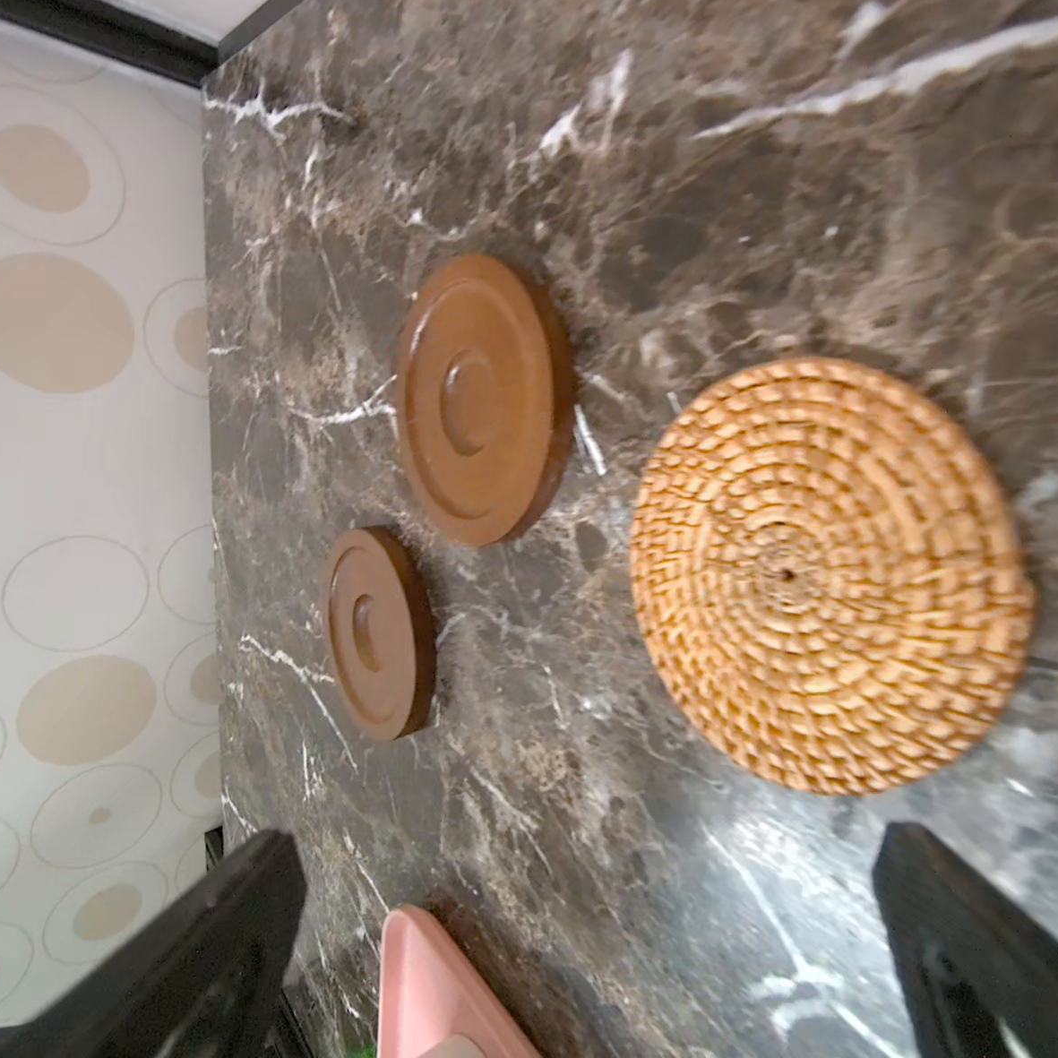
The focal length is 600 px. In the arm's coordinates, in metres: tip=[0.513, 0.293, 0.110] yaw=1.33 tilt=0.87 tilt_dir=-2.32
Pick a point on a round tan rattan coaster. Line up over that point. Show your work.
Round tan rattan coaster: at (832, 593)
Spot straight below the gripper: (823, 705)
Error right in the picture ≈ 0.002 m
Error up in the picture ≈ 0.027 m
Picture right, in the arm's axes = (cos(yaw), sin(yaw)) = (cos(1.33), sin(1.33)) = (0.238, 0.971)
Picture up, in the arm's axes = (-sin(yaw), cos(yaw)) = (-0.971, 0.238)
Move = error right · picture right + error up · picture up = 0.002 · (0.238, 0.971) + 0.027 · (-0.971, 0.238) = (-0.026, 0.008) m
Target = tip + move = (0.513, 0.293) + (-0.026, 0.008) = (0.487, 0.301) m
Distance to move = √((-0.026)² + 0.008²) = 0.027 m
Lined up to begin with (within 0.02 m)? 0.027 ≥ 0.02, so no
